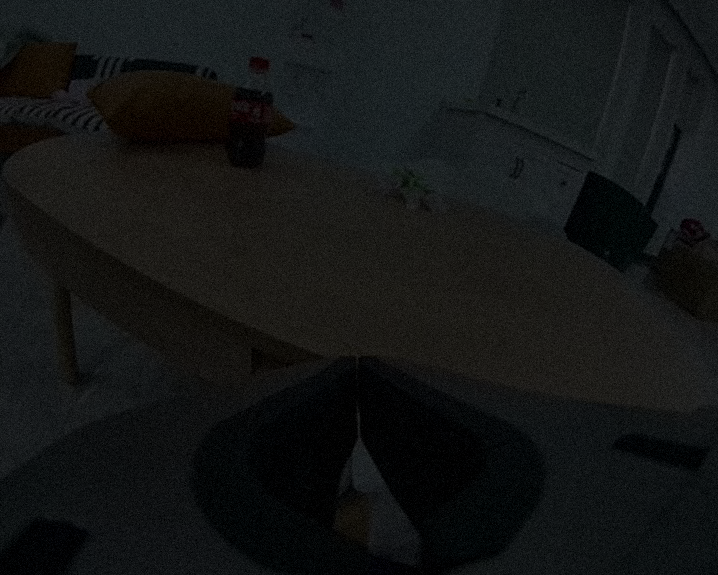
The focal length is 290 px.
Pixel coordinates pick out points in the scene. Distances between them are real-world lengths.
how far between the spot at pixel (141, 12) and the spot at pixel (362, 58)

135.6cm.

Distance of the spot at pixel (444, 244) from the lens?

31.7cm.

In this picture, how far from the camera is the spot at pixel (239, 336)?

15.8cm.

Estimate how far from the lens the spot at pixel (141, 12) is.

90.3cm.

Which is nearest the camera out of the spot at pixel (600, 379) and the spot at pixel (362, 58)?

The spot at pixel (600, 379).

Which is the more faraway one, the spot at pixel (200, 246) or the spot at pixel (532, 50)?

The spot at pixel (532, 50).

